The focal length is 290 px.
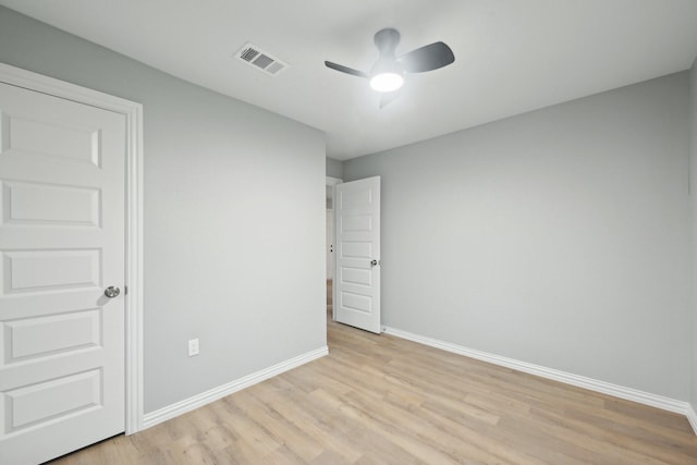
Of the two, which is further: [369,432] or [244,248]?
[244,248]

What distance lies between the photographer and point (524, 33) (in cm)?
175

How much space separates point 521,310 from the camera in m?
2.89

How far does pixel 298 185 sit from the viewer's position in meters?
3.03

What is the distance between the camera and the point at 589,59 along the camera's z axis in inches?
78.8

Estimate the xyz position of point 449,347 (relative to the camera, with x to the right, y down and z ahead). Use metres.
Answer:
(1.18, 1.35, 3.37)

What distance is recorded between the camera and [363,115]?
114 inches

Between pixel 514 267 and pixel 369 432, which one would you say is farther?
pixel 514 267

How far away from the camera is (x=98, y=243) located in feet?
5.97

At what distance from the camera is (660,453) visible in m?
1.77

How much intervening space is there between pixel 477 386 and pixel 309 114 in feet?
9.82

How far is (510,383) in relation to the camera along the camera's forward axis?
2.61 meters

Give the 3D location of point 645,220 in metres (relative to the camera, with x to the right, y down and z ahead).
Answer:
(2.37, -0.10, 2.30)

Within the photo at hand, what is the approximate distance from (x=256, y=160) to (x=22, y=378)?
2.05m

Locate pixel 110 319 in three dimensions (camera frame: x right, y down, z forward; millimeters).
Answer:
(-1538, 563, 1859)

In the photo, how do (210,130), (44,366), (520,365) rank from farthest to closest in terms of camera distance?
(520,365)
(210,130)
(44,366)

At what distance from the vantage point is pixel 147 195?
203 cm

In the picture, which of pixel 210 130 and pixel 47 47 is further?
pixel 210 130

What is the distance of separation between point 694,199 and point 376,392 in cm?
274

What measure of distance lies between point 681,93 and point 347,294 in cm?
380

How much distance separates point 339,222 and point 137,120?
2790mm

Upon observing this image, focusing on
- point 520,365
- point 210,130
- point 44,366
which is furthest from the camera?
point 520,365

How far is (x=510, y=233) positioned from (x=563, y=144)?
938 millimetres
